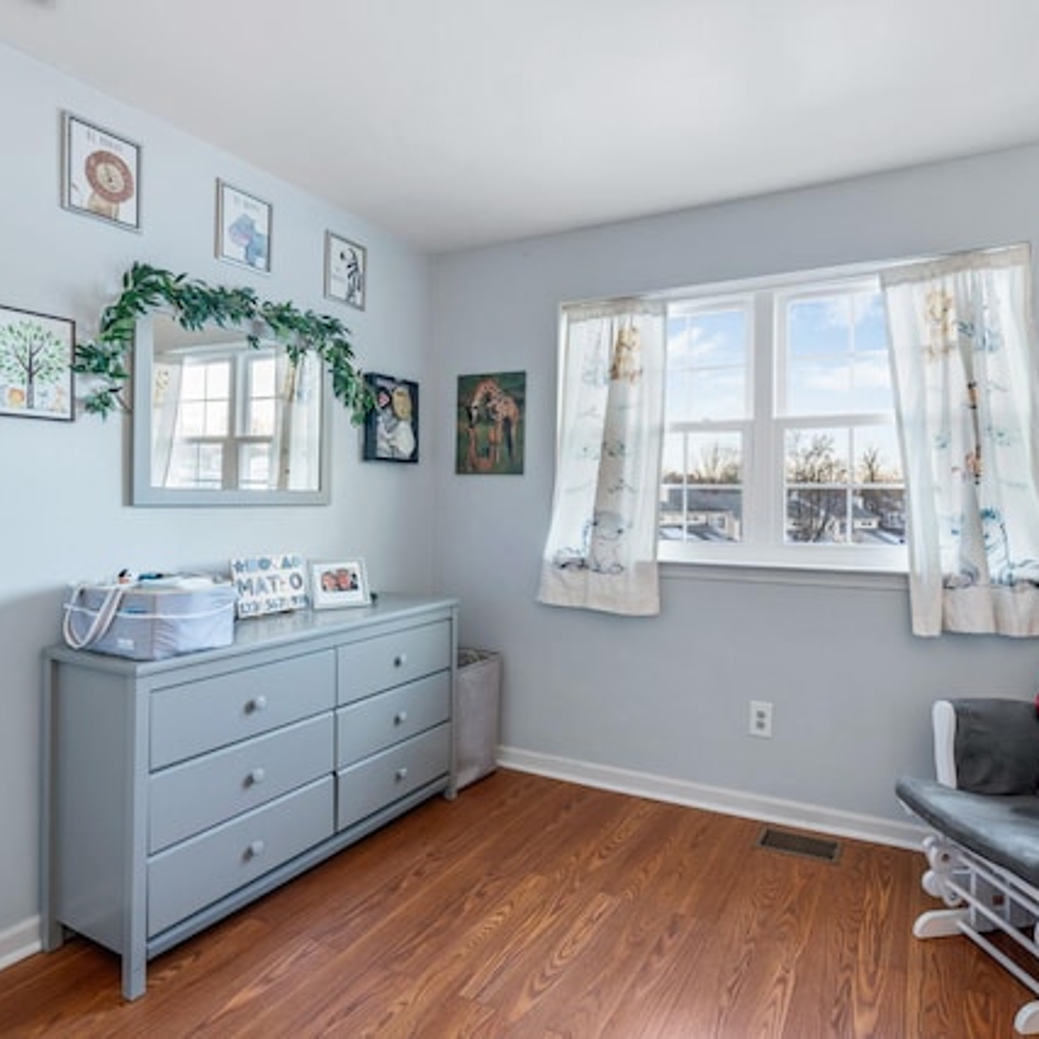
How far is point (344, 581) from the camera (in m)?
2.646
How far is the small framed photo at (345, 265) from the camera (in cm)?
290.2
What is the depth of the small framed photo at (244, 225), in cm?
247.3
